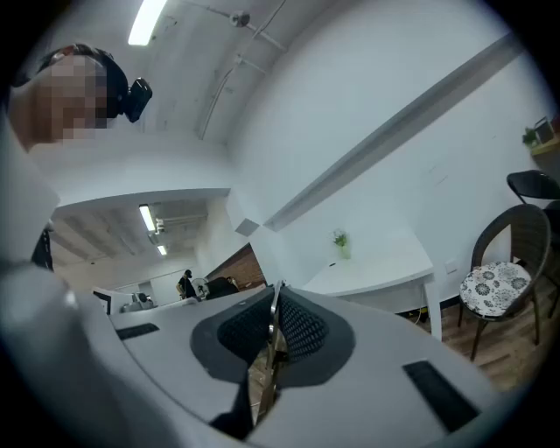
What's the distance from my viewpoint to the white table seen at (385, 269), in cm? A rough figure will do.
59 cm
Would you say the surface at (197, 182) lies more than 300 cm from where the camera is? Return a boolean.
False
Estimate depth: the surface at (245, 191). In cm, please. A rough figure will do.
188 cm
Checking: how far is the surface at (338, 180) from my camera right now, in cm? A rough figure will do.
115 cm
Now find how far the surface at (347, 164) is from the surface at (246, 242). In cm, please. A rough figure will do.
192 cm
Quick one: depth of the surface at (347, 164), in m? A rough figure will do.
1.05 m
